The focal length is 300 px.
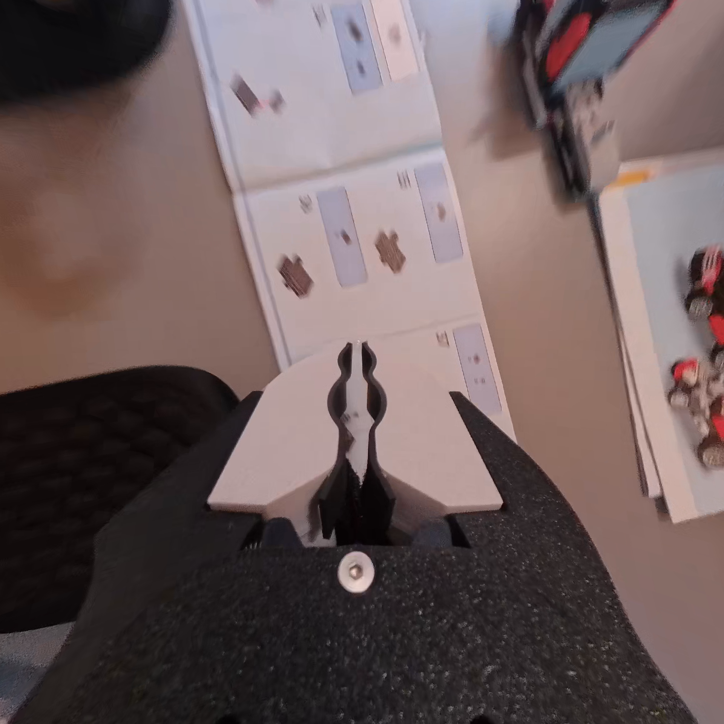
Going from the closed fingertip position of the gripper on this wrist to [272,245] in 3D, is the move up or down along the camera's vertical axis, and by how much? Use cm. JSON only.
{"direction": "up", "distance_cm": 6.0}

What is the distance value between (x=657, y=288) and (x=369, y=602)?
0.237m

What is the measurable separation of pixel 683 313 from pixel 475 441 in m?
0.200

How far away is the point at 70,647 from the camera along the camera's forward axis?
0.045 meters

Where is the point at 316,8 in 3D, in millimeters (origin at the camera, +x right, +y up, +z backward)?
(-27, 206, -177)

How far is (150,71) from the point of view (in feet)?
0.576

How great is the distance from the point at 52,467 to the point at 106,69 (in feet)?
0.718

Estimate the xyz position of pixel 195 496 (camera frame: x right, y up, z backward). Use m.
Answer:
(-0.036, -0.029, -0.065)

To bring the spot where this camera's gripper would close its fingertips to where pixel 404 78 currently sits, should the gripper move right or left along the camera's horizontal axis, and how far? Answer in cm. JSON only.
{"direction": "right", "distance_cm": 2.7}

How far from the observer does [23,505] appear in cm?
15.7

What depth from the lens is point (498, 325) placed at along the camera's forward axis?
0.183m

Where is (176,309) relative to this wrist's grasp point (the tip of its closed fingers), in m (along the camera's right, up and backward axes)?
(-0.107, 0.022, -0.033)

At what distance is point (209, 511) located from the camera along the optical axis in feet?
0.206

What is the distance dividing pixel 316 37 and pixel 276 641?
10.44 inches

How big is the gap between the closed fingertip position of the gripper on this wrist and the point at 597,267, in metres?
0.158

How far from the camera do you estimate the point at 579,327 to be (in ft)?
0.604

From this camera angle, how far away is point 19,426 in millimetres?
157

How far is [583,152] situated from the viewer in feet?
0.546

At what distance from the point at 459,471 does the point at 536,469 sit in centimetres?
1.9

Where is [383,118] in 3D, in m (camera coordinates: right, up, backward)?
(0.013, 0.143, -0.178)

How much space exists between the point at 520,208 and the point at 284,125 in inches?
5.83

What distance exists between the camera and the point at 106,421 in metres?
0.159
